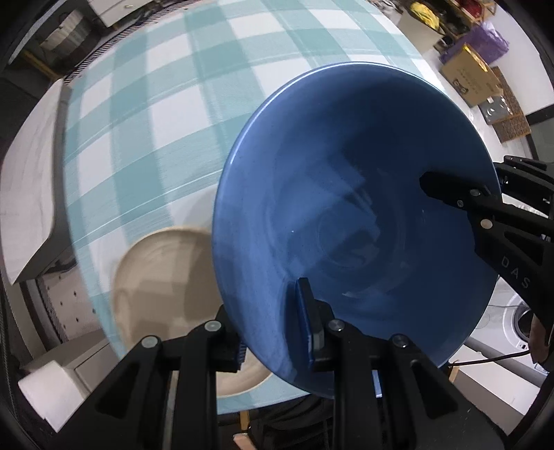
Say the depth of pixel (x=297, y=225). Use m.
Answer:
0.138 m
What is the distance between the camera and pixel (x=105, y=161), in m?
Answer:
0.205 m
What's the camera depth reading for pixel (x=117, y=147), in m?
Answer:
0.205 m
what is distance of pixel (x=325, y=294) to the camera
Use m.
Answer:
0.144 m
